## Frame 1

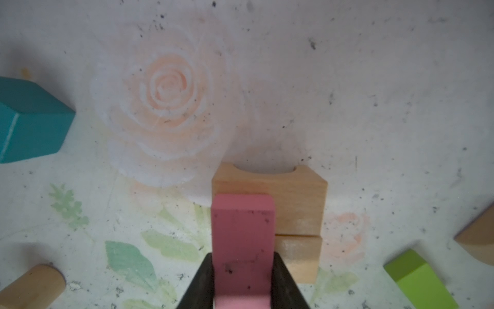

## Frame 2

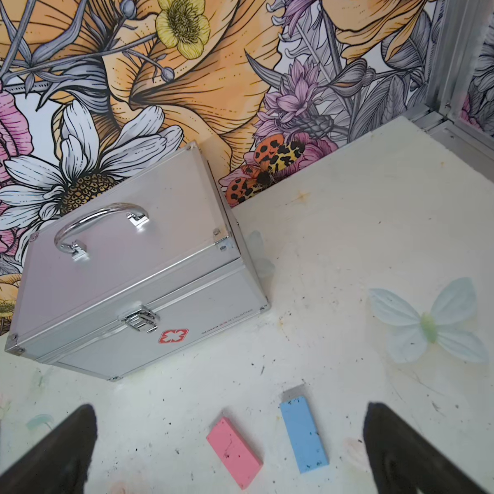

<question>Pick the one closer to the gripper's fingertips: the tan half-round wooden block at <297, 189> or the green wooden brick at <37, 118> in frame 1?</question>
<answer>tan half-round wooden block</answer>
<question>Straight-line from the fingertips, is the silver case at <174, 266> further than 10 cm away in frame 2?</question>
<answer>yes</answer>
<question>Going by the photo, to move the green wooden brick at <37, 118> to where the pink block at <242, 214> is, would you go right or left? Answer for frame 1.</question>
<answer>right</answer>
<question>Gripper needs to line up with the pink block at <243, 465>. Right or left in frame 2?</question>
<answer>right</answer>
